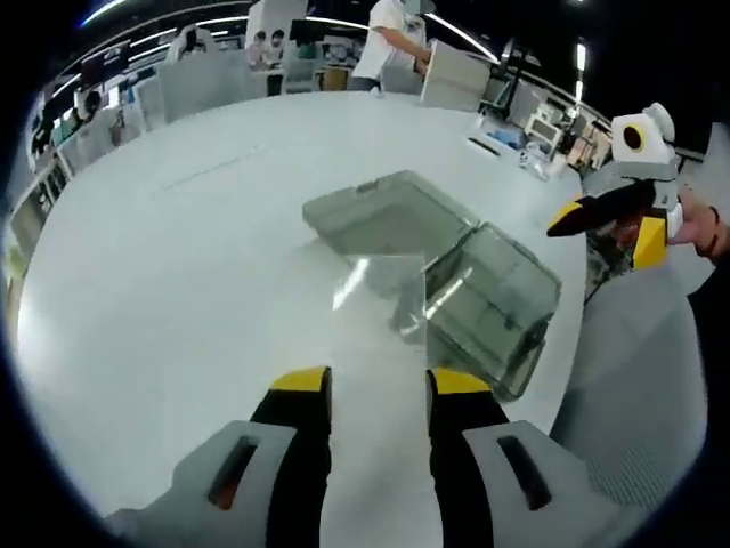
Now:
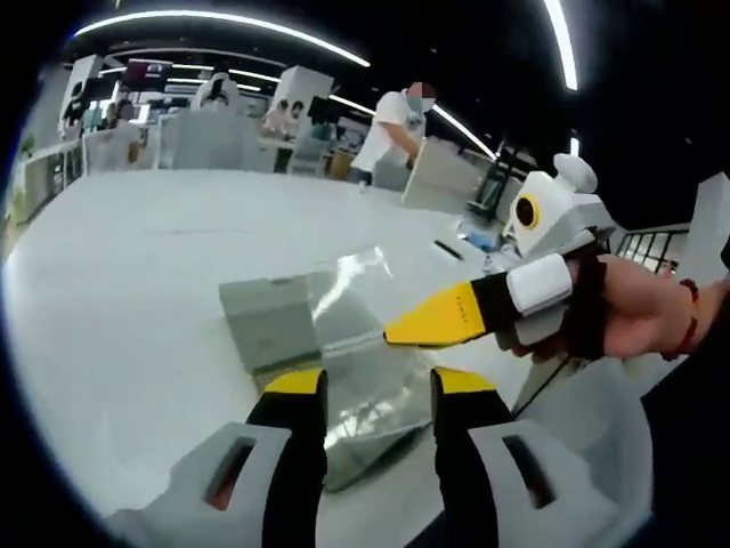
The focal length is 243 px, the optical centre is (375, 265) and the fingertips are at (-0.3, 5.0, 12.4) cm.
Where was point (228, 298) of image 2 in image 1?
[317, 215]
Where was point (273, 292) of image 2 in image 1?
[360, 200]
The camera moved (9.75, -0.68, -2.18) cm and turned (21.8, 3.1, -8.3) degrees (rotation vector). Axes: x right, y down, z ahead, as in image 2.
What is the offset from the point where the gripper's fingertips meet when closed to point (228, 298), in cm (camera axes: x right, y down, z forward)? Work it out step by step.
In image 1: (317, 215)
Lens distortion: too large to triangulate
Depth by eye ≈ 23.3 cm
Right of the camera ≈ -16.4 cm
Down from the camera ≈ 3.7 cm
From the fingertips = (right, down, depth) − fingertips = (-16.4, 3.7, 23.3) − (-0.3, 5.0, 12.4) = (-16.1, -1.3, 10.9) cm
Between the fingers? no
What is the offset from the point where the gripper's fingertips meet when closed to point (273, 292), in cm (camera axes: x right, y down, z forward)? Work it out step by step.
In image 1: (360, 200)
Lens distortion: too large to triangulate
Depth by eye ≈ 27.6 cm
Right of the camera ≈ -12.5 cm
Down from the camera ≈ 3.3 cm
From the fingertips = (right, down, depth) − fingertips = (-12.5, 3.3, 27.6) − (-0.3, 5.0, 12.4) = (-12.2, -1.7, 15.2) cm
Between the fingers? no
